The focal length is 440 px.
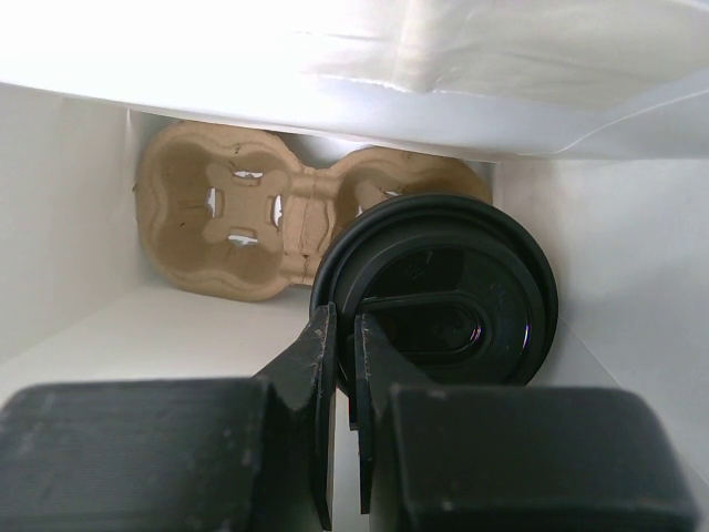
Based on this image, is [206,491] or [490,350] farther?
[490,350]

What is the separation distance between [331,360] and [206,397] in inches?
2.89

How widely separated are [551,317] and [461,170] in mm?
140

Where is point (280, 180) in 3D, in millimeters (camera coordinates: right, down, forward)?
(-52, -59, 301)

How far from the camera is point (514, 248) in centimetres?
14.9

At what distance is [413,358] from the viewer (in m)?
0.148

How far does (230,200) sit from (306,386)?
0.251 metres

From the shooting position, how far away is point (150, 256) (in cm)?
28.0

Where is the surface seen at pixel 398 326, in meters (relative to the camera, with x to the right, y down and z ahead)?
(0.014, 0.021, 0.148)

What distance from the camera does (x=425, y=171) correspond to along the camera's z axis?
10.56 inches

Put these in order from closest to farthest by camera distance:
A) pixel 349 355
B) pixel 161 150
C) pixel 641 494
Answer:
pixel 641 494 → pixel 349 355 → pixel 161 150

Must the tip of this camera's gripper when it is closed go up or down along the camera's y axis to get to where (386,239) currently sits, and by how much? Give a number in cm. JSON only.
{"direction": "up", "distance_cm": 2.6}

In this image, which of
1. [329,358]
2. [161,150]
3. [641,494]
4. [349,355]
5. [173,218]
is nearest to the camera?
[641,494]

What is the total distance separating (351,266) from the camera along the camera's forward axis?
146 mm

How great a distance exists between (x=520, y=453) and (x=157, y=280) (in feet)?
0.989

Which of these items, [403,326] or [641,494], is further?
[403,326]

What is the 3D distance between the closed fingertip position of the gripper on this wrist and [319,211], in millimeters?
137

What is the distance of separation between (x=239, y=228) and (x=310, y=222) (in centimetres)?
6.6

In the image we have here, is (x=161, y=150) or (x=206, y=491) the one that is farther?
(x=161, y=150)

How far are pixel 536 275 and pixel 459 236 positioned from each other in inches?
1.35

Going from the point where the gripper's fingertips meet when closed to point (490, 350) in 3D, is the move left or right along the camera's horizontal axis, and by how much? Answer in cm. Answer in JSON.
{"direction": "right", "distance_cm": 4.8}

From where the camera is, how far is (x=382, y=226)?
148 mm

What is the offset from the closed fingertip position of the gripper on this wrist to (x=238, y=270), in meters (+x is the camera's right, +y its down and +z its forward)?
(-0.076, -0.014, 0.140)

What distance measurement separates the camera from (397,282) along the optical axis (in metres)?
0.146

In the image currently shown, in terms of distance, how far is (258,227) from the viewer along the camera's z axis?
31.1 cm

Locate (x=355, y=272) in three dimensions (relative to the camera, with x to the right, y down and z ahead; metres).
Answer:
(0.000, 0.002, 0.142)

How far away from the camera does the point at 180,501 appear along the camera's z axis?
29 millimetres
